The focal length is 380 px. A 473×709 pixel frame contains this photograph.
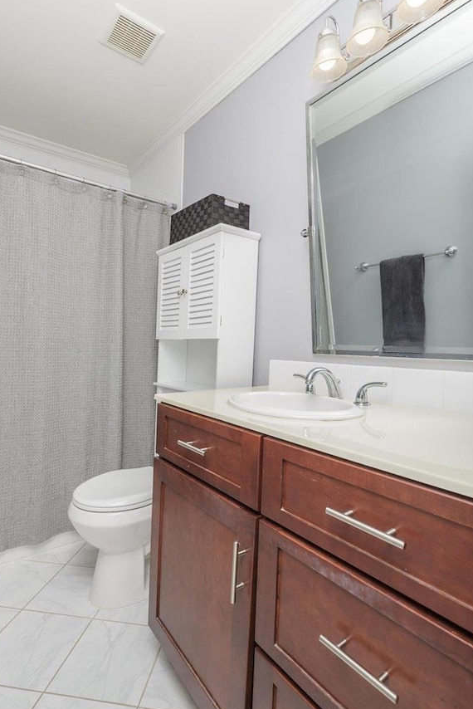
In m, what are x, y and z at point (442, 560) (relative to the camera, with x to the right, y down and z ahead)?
(0.27, 0.27, 0.52)

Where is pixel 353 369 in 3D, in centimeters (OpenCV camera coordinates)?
(38, 5, 127)

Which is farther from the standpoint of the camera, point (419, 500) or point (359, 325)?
point (359, 325)

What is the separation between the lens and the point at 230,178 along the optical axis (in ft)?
6.15

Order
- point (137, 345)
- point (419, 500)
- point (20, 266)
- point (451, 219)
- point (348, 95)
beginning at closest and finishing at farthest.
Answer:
point (419, 500) → point (451, 219) → point (348, 95) → point (20, 266) → point (137, 345)

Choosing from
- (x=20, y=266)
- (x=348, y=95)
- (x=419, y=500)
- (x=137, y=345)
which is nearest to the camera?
(x=419, y=500)

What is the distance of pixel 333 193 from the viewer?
1.33 m

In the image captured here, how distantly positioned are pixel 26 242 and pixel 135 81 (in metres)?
0.99

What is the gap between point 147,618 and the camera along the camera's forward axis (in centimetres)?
146

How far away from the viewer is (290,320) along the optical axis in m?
1.54

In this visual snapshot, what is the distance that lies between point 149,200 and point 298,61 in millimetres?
1030

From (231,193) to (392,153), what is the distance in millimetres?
888

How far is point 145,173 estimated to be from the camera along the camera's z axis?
2649mm

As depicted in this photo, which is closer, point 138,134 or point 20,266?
point 20,266

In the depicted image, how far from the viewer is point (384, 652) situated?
23.1 inches

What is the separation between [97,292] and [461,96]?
1696 mm

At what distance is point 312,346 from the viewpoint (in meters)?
1.43

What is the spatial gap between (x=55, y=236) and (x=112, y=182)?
3.81 feet

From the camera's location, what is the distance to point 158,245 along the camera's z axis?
221 centimetres

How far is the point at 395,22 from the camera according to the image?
115cm

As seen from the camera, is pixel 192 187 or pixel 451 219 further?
pixel 192 187

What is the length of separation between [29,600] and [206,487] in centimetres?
113

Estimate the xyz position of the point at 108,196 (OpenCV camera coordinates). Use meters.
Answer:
(-0.69, -0.85, 2.02)
